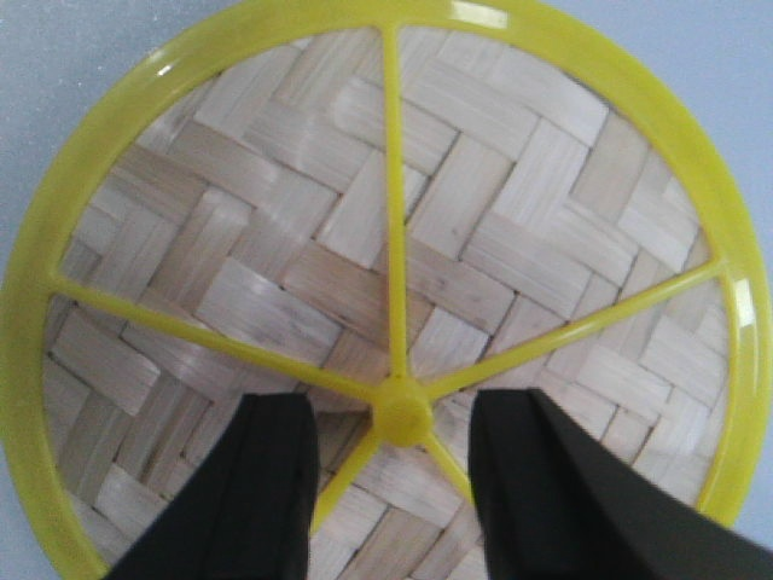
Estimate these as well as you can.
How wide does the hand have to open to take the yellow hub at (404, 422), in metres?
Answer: 0.014 m.
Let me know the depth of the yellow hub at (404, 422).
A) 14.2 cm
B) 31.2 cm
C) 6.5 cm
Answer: A
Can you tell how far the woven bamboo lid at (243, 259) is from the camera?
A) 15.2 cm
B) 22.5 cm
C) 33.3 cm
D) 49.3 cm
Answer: A
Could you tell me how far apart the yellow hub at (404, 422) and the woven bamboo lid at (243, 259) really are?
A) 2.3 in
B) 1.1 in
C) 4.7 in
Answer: A
